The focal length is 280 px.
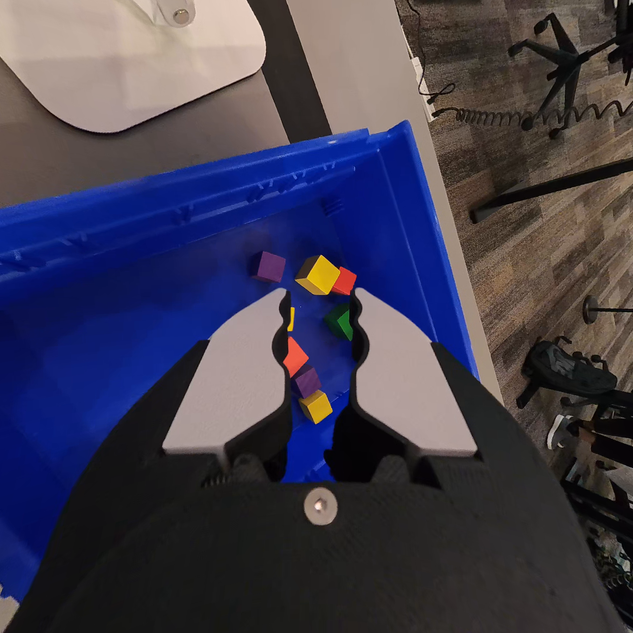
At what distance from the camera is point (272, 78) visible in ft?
0.764

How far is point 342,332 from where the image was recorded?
0.254 m

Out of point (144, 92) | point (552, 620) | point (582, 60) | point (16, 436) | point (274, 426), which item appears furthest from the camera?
point (582, 60)

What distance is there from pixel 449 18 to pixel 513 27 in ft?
2.030

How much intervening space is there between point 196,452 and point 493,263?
6.375ft

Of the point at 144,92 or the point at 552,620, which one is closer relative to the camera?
the point at 552,620

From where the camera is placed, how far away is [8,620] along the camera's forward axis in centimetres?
17.7

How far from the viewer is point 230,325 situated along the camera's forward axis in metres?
0.101

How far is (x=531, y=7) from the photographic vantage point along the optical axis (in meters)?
1.674

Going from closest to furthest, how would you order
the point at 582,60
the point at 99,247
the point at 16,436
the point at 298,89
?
the point at 99,247
the point at 16,436
the point at 298,89
the point at 582,60

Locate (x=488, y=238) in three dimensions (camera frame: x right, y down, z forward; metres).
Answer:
(1.001, -0.454, 1.605)

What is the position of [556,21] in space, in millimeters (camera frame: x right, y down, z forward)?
(1415, -1744, 1598)

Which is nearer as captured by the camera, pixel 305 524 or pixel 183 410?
pixel 305 524

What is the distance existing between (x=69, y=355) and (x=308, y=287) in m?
0.171

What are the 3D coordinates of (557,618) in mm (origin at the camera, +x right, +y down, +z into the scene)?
(33, 41, 39)

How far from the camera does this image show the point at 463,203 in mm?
1477

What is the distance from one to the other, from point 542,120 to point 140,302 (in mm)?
2630

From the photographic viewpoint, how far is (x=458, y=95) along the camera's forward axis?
1.406m

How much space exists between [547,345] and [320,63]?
2.288 meters

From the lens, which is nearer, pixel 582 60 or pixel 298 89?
pixel 298 89

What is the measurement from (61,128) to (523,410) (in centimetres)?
245.8

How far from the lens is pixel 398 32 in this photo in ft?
0.967

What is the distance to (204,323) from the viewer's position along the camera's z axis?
218 millimetres
